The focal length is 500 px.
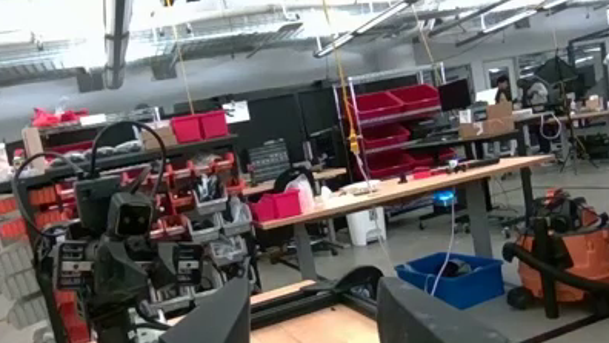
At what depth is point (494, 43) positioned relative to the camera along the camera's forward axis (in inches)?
219.37

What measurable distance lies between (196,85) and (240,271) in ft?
10.180

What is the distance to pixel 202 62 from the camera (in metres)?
5.039

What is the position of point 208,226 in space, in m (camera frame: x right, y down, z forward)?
(-0.440, 0.253, 2.224)

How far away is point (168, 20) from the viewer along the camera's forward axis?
450.6 cm

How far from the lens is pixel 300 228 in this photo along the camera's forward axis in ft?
8.530

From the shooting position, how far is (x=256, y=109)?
15.080ft

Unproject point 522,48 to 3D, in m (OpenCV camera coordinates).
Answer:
(2.314, -1.303, 5.631)

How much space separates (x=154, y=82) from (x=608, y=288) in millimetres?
4200

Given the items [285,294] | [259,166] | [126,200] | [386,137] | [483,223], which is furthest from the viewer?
[259,166]

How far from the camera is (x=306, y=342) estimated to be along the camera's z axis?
69.2 centimetres

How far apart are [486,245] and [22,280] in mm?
2663

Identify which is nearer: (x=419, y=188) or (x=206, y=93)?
(x=419, y=188)

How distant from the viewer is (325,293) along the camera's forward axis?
33.82 inches

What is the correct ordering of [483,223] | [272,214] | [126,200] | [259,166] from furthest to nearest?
[259,166], [483,223], [272,214], [126,200]

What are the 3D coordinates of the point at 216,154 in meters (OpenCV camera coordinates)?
(-0.412, -0.075, 2.284)

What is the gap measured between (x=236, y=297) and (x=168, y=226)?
221.1 centimetres

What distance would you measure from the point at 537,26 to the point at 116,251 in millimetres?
6011

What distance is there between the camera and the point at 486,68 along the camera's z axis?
553.8cm

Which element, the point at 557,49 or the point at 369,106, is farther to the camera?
the point at 557,49

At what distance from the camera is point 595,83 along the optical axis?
5.441 metres

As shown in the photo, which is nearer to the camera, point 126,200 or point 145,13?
point 126,200

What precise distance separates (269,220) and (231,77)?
3048 millimetres
